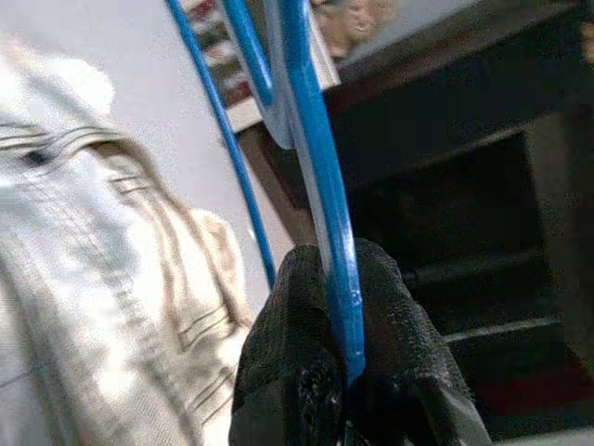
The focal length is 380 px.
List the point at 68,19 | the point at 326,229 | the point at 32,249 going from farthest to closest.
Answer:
the point at 68,19 → the point at 32,249 → the point at 326,229

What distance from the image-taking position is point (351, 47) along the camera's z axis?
1.214 metres

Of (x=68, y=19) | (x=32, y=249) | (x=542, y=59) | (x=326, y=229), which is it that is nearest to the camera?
(x=326, y=229)

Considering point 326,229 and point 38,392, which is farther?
point 38,392

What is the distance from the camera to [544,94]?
97.2 centimetres

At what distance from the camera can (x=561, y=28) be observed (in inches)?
35.21

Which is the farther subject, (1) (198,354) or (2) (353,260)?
(1) (198,354)

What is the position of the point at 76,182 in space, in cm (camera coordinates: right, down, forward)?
(-9.8, -1.6, 16.7)

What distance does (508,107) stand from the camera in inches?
39.21

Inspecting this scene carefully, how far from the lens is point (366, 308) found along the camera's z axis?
0.067m

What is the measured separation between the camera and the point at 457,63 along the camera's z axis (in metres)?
0.950

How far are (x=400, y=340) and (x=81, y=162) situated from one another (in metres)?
0.172

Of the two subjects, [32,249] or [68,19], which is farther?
[68,19]

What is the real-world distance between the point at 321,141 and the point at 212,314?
0.547 feet

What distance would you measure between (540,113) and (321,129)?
117.8 centimetres

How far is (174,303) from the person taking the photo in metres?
0.177

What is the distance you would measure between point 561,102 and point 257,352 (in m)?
1.200

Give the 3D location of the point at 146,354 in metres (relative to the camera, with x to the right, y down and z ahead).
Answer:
(-0.058, 0.052, 0.143)

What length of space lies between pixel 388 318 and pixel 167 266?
142 mm

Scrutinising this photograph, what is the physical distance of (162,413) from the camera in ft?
0.451

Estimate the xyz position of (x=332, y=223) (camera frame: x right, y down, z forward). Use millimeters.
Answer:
(6, 1, 58)

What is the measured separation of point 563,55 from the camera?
92.3 centimetres

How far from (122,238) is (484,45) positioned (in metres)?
1.049
